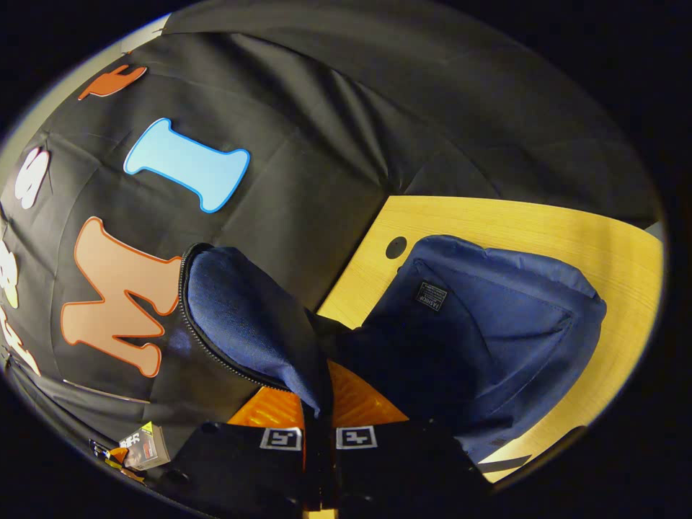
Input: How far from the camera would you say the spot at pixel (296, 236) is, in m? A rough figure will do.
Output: 0.57 metres
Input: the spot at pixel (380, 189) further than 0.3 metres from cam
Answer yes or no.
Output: yes
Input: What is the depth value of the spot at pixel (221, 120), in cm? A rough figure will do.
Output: 42 centimetres
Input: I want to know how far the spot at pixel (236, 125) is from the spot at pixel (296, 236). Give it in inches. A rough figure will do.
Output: 15 inches
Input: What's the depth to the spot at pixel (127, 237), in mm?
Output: 340 millimetres
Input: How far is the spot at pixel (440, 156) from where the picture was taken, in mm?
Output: 694 millimetres
